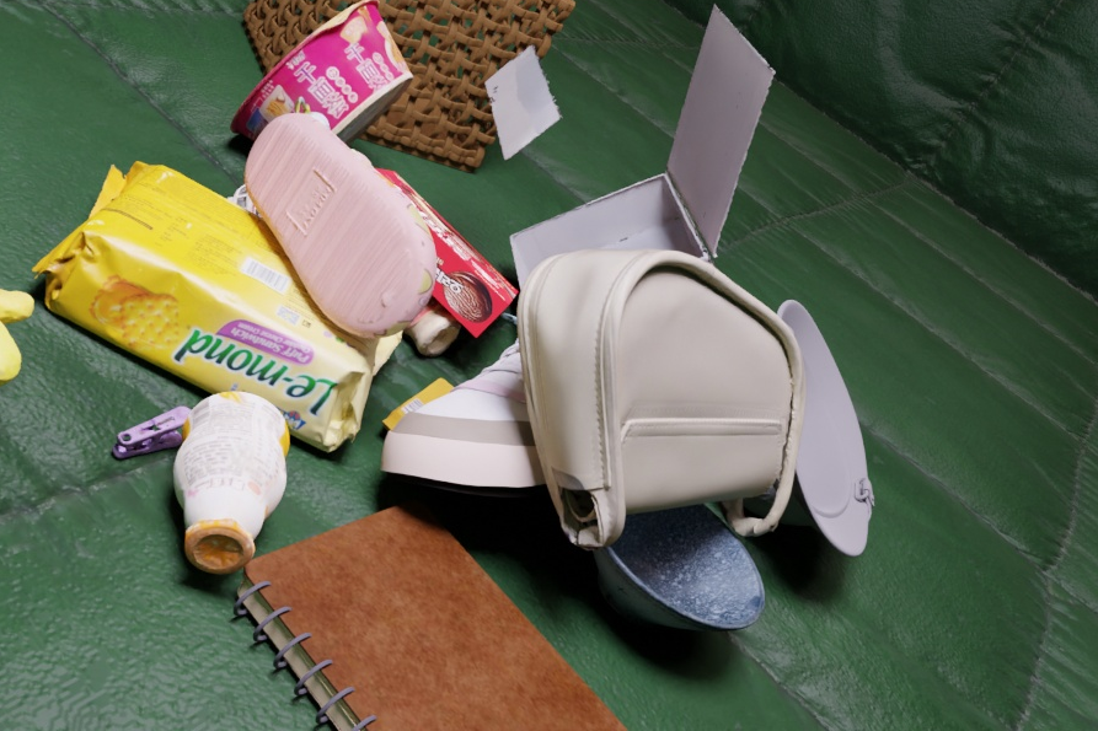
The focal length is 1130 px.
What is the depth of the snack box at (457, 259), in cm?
93.1
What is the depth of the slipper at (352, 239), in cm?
77.2
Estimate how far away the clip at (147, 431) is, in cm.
65.6
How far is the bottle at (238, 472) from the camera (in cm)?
62.4
